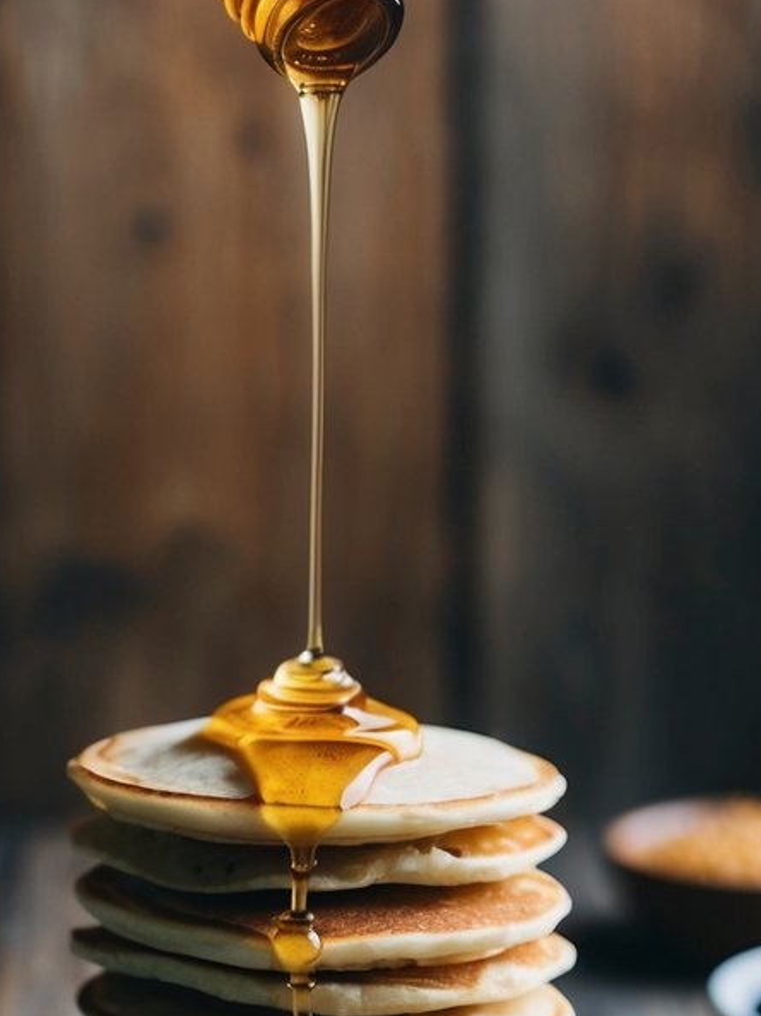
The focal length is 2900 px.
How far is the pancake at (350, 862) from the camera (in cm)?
58.7
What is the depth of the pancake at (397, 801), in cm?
59.0
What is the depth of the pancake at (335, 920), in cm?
58.5
